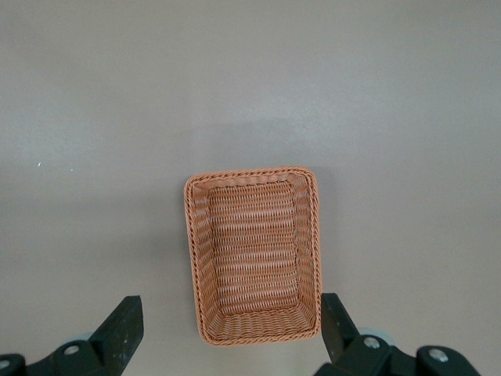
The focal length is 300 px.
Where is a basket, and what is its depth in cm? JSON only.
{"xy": [253, 218], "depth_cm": 61.2}
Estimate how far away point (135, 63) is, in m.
0.578
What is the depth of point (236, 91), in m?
0.587
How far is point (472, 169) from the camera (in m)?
0.607
